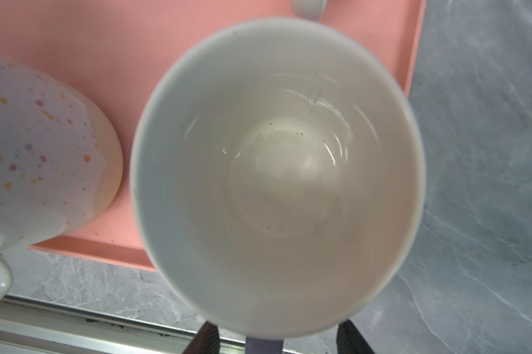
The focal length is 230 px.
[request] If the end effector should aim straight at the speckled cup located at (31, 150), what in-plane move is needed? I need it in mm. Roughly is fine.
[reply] Left: 97mm, up: 63mm
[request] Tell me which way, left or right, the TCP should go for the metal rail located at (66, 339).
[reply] Left
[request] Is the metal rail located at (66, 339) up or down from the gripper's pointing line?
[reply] Down
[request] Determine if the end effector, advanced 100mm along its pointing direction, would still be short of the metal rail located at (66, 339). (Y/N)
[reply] N
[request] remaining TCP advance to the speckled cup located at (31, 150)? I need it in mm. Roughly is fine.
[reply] 29mm
